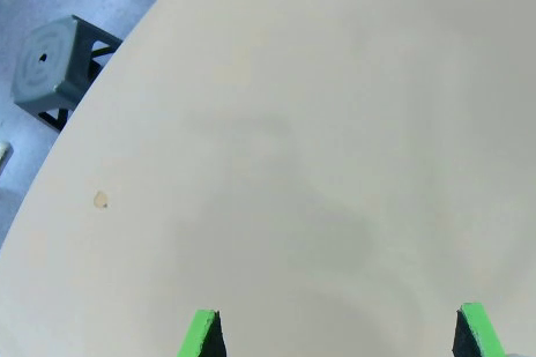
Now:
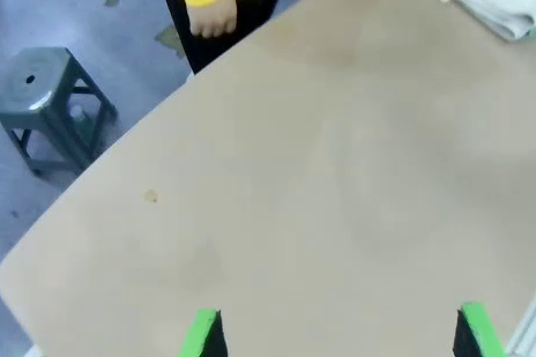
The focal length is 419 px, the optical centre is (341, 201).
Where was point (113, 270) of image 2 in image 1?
[70, 307]
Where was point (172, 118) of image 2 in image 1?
[113, 88]
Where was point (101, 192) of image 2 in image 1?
[46, 206]
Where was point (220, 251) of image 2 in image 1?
[184, 272]
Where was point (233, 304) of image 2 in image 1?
hidden
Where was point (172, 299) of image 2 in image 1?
[137, 342]
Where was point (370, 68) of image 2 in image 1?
out of view
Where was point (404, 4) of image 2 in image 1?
out of view
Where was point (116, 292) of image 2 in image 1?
[77, 334]
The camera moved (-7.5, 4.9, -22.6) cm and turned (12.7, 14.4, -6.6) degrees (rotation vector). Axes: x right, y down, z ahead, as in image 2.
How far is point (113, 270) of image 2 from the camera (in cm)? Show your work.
Same point in image 1: (70, 307)
Lens distortion: too large to triangulate
Depth by eye ≈ 46.9 cm
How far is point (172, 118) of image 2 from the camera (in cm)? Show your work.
Same point in image 1: (113, 88)
Lens distortion: too large to triangulate
Depth by eye ≈ 55.6 cm
